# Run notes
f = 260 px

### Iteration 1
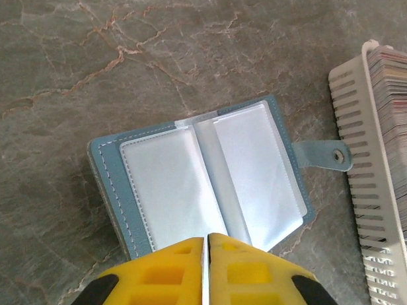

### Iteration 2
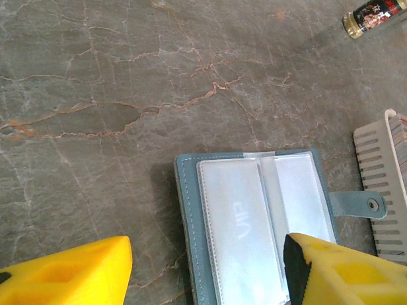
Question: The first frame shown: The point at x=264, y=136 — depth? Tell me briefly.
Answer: Maybe 18.5cm.

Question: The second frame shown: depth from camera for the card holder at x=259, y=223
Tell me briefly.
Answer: Approximately 16.5cm.

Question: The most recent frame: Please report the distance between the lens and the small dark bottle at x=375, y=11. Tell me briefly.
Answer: It's about 36.4cm away.

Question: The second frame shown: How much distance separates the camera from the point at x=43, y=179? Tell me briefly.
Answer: 11.0cm, roughly.

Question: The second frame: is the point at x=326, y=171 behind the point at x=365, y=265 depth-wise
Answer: Yes.

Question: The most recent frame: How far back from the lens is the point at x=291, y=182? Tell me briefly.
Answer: About 19.7cm.

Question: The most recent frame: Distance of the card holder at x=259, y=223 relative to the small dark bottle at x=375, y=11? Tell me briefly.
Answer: Close to 37.7cm.

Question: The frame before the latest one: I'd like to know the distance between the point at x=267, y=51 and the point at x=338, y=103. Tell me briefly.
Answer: I'd say 9.5cm.

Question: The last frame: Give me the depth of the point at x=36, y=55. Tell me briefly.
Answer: About 12.0cm.

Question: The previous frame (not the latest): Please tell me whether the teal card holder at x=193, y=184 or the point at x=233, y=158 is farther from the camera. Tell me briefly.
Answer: The point at x=233, y=158, by depth.

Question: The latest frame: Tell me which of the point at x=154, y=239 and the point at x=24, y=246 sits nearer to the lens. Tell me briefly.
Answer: The point at x=24, y=246 is nearer the lens.

